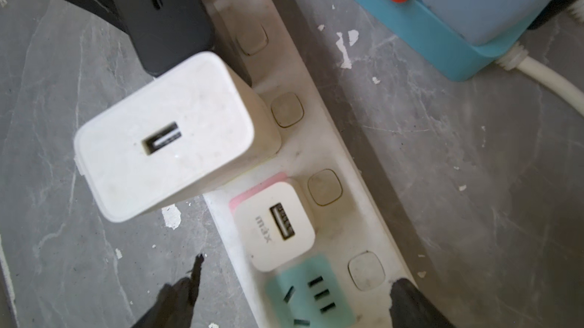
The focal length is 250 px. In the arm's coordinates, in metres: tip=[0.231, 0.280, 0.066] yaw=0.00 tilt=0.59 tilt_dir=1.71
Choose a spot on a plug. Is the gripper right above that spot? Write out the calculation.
Plug: pixel (272, 216)
Where the gripper would land: (294, 268)
Gap right in the image ≈ -0.006 m
Gap up in the image ≈ 0.026 m
Image right, in the arm's axes = (cos(yaw), sin(yaw)) = (cos(0.00), sin(0.00)) = (1.000, 0.000)
Image up, in the arm's axes = (-sin(yaw), cos(yaw)) = (0.000, 1.000)
Move = gap right × image right + gap up × image up = -0.006 × (1.000, 0.000) + 0.026 × (0.000, 1.000) = (-0.006, 0.026) m
Target = tip + move = (0.231, 0.280) + (-0.006, 0.026) = (0.225, 0.306) m
Length of the move = √((-0.006)² + 0.026²) = 0.027 m
Lined up (within 0.02 m)? 0.027 ≥ 0.02, so no
